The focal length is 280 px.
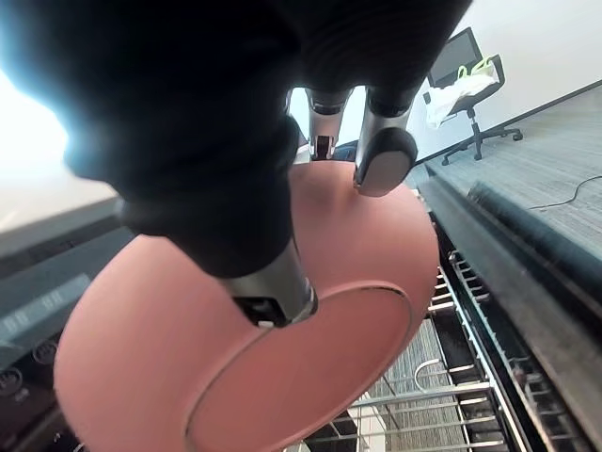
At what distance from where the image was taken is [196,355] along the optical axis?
103 millimetres

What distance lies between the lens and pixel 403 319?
14.2 cm

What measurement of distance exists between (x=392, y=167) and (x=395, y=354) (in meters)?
0.11

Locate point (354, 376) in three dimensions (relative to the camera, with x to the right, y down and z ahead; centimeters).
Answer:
(3.3, 7.5, 15.5)

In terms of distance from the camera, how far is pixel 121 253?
0.11 m

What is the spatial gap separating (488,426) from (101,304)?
24.0 centimetres

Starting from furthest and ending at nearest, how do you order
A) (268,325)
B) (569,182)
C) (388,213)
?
1. (569,182)
2. (388,213)
3. (268,325)

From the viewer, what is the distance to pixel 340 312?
118 mm

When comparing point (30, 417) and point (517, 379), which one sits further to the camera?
point (30, 417)

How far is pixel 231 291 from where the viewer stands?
8.0 cm

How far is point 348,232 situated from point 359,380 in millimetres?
95

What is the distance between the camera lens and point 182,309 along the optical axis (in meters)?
0.10

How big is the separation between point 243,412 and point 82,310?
0.08 meters

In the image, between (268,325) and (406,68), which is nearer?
(406,68)

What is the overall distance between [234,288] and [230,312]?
2.8 cm

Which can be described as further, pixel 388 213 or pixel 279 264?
pixel 388 213

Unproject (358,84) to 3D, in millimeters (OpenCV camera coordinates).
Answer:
(17, -40, 73)

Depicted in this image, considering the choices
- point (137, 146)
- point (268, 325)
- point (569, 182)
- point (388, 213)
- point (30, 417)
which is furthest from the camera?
point (569, 182)

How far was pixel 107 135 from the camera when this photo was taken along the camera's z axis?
0.151 ft

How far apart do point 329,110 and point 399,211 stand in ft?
0.19

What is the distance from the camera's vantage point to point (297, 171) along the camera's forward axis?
0.373 ft

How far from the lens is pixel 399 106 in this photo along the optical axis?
93 mm

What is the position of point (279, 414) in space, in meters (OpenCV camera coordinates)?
(-0.006, 0.084, 0.135)
